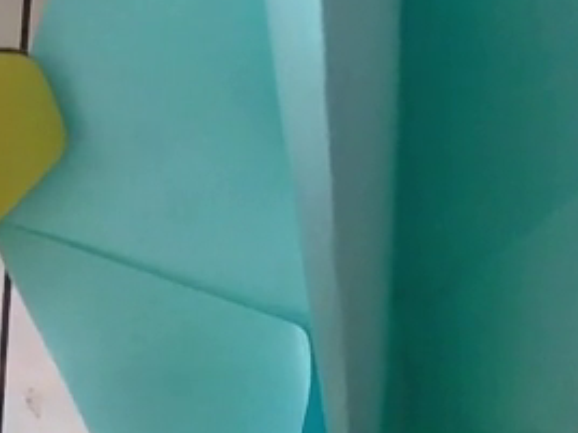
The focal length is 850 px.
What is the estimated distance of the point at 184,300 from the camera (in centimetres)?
15.5

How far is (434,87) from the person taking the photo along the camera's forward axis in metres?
0.117

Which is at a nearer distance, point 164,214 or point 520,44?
point 520,44

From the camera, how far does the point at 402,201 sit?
0.121m

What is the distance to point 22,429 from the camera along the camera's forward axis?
20.7cm

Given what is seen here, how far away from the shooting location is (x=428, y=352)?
0.393 feet

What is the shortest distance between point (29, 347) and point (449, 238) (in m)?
0.125

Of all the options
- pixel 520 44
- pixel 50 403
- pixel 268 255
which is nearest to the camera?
pixel 520 44

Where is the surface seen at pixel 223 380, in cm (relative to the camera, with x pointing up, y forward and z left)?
(-2.9, 15.2, 1.2)

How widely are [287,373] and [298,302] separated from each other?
0.041ft

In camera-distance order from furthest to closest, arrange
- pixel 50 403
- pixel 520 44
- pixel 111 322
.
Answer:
1. pixel 50 403
2. pixel 111 322
3. pixel 520 44

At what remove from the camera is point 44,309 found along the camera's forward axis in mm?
176

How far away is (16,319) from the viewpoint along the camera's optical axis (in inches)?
8.21

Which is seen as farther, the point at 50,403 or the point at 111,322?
the point at 50,403

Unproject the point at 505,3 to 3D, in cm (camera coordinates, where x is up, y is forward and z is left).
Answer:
(2.7, 11.0, -2.8)

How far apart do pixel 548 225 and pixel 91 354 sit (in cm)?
9.9

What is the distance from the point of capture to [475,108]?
0.114 meters

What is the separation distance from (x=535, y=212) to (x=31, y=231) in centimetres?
10.6

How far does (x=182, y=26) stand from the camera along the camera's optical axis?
14.8 centimetres

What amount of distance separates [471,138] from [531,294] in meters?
0.022

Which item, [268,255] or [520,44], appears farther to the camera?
[268,255]

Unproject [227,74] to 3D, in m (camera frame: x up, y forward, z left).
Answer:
(0.024, 0.144, 0.011)

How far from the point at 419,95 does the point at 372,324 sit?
33 mm
